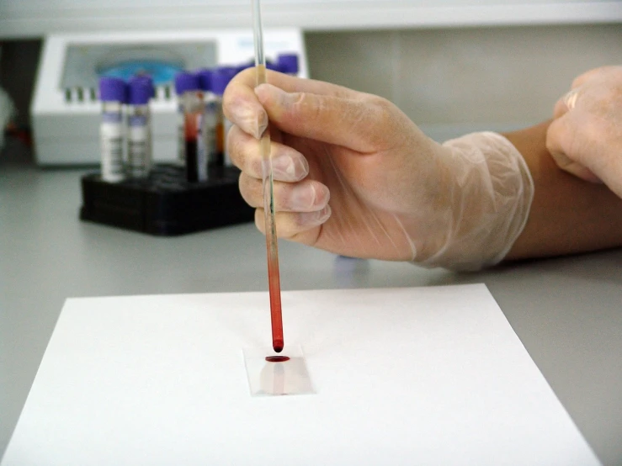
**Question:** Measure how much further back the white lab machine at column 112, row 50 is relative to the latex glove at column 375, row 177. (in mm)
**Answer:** around 305 millimeters

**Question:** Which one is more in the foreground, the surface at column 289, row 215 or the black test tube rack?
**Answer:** the surface at column 289, row 215

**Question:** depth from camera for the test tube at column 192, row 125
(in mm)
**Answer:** around 677 millimeters

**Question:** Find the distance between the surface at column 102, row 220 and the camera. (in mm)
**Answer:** around 680 millimeters

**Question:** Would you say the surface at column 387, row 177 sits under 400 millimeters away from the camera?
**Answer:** no

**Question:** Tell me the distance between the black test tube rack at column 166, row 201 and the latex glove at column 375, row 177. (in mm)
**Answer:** around 154 millimeters

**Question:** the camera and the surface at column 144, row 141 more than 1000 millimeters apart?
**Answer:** no

